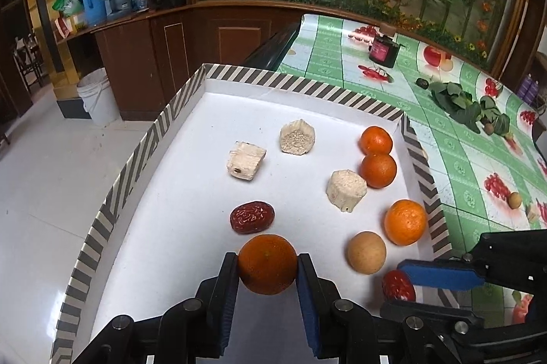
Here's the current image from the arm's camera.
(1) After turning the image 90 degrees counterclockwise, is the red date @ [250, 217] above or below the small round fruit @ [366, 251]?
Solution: below
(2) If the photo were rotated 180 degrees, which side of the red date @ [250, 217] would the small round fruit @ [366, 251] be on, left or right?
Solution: left
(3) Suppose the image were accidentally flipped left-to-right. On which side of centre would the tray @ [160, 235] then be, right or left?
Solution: right
